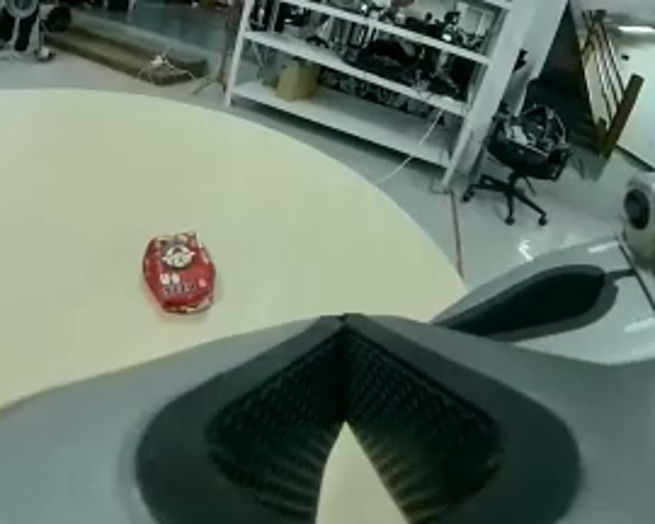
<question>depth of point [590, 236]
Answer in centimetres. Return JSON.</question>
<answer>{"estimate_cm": 254.1}</answer>
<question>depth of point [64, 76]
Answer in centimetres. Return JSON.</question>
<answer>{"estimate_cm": 233.9}</answer>
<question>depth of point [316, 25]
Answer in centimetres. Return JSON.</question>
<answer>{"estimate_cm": 288.2}</answer>
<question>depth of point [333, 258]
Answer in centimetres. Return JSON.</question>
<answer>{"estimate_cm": 49.1}</answer>
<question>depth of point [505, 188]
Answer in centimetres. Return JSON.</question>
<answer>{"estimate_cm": 255.2}</answer>
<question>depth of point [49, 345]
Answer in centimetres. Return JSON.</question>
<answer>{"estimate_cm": 30.4}</answer>
